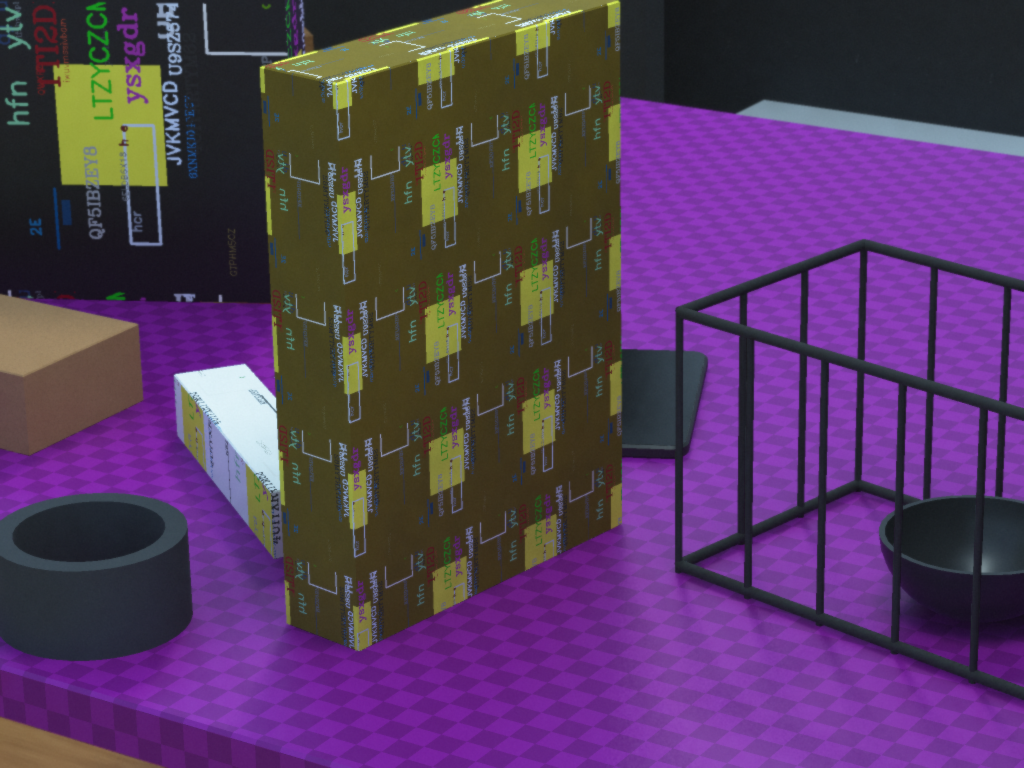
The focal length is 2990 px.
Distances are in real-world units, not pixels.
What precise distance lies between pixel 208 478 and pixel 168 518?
0.575 feet

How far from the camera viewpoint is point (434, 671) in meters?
1.447

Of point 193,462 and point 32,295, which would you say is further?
point 32,295

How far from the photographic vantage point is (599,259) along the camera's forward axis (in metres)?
1.543

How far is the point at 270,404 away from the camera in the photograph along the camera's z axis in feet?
5.510

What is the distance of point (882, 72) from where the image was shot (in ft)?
11.373

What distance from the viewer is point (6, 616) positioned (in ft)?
4.848

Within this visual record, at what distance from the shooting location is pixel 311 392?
143.8cm

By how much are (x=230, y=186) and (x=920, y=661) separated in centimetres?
67.2

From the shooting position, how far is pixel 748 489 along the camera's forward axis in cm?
149.7

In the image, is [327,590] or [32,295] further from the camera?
[32,295]

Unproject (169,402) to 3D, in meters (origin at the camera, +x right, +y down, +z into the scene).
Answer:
(-0.205, 0.011, 1.794)

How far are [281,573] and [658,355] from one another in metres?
0.364

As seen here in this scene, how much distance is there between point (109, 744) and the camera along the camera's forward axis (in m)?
1.436

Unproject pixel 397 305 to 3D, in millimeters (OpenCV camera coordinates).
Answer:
(-55, -38, 1432)

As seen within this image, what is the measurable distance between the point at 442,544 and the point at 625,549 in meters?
0.125

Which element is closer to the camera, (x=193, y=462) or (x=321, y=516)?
(x=321, y=516)
